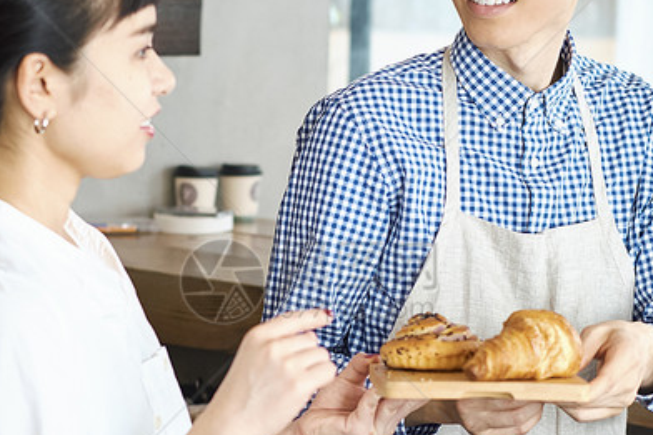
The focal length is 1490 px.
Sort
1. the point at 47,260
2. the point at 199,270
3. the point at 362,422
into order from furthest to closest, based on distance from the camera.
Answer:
the point at 199,270, the point at 362,422, the point at 47,260

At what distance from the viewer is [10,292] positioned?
111cm

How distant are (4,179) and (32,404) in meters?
0.24

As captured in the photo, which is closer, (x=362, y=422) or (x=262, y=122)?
(x=362, y=422)

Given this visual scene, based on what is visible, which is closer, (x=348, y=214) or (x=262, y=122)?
(x=348, y=214)

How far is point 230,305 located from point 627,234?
1.09m

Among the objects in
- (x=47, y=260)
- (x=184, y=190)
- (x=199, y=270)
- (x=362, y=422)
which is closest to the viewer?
(x=47, y=260)

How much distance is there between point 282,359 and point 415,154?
18.2 inches

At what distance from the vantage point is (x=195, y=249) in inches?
116

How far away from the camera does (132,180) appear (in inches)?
138

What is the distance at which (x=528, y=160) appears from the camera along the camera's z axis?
1607mm

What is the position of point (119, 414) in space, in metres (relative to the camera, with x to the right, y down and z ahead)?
(-0.16, 0.16, 1.17)

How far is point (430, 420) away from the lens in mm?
1506

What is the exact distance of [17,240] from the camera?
118 cm

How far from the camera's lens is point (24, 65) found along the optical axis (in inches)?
47.4

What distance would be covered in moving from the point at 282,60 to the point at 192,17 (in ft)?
3.09

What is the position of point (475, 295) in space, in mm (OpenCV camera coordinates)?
(157, 82, 1572)

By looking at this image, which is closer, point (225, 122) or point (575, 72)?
point (575, 72)

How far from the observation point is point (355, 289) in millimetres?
1553

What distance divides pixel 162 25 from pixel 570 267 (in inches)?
64.9

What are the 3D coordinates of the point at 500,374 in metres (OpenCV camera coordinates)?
(0.16, 0.14, 1.33)

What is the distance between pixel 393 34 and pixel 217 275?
3349mm

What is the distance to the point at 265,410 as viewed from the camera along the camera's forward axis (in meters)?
1.15
